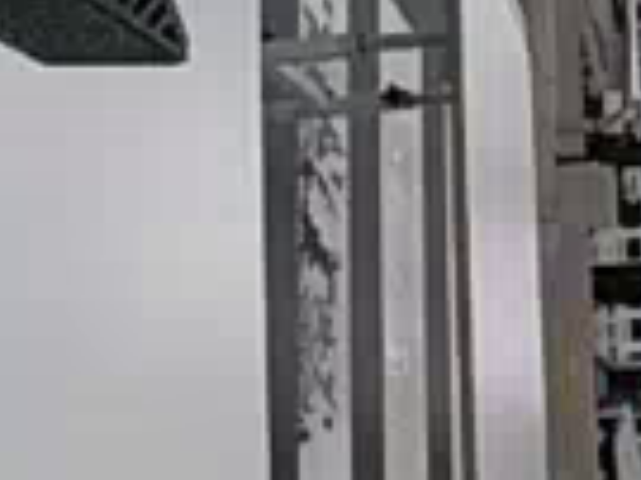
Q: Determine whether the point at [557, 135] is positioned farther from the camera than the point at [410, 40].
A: Yes.
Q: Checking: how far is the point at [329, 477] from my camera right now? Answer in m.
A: 2.91
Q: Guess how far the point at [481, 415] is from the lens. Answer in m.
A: 1.30
